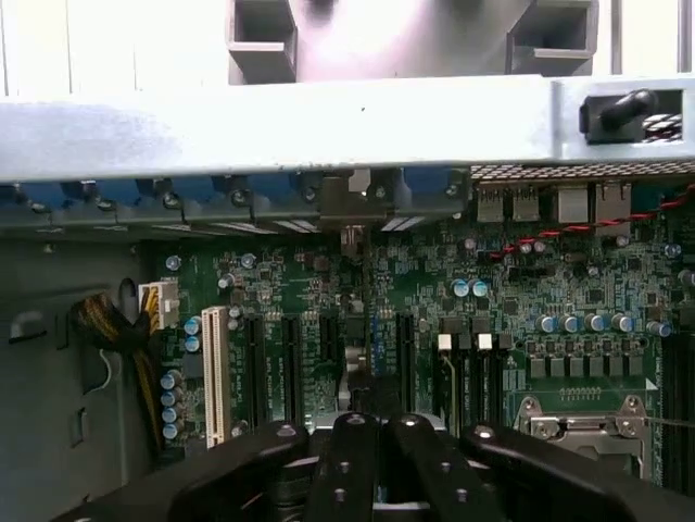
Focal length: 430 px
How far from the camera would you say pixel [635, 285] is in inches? 9.0 in
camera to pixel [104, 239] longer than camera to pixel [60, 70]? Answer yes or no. no
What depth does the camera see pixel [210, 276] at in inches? 9.2 in
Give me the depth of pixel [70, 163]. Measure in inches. 3.3 in
